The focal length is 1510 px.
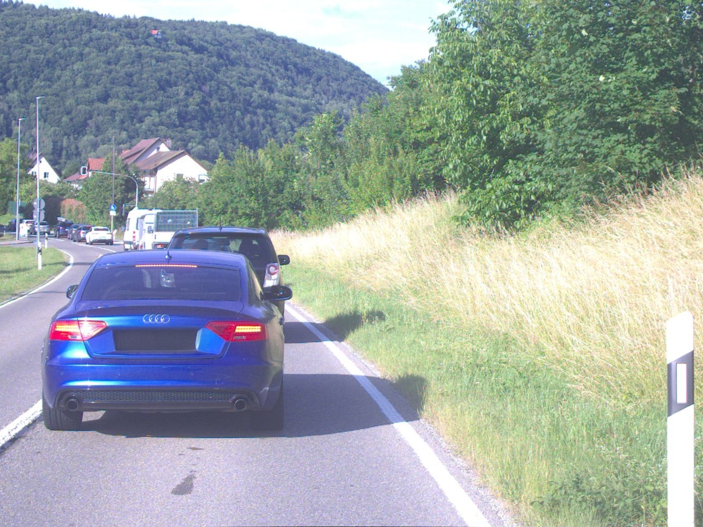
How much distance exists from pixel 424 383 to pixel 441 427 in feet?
8.74

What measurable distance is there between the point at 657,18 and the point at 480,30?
10.3m

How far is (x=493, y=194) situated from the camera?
35.7 metres

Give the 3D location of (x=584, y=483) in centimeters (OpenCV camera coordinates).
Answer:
(130, 122, 842)

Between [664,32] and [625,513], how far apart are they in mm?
19188

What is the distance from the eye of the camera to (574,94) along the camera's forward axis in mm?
29023

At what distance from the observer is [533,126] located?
33570 millimetres

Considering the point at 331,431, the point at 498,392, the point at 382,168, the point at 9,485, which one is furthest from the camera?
the point at 382,168

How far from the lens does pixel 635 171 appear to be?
90.4 ft

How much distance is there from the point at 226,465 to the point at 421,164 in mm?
47944

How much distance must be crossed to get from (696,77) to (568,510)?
70.4ft

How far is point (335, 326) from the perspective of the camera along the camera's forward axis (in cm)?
2454

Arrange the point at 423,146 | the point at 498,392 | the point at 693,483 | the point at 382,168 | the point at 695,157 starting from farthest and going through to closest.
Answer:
the point at 423,146 → the point at 382,168 → the point at 695,157 → the point at 498,392 → the point at 693,483

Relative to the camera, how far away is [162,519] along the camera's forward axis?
317 inches

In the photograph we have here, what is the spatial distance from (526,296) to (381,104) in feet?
169

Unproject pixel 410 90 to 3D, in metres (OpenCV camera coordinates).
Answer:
(2.73, -7.98, 69.95)

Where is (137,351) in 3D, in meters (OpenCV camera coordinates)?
(-1.50, 0.62, 10.56)

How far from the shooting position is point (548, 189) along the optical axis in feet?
114

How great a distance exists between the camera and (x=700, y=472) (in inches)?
310

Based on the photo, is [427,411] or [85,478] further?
[427,411]

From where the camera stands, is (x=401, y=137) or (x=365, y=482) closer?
(x=365, y=482)

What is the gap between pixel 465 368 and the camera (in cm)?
1479

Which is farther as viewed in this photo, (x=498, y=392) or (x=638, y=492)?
(x=498, y=392)
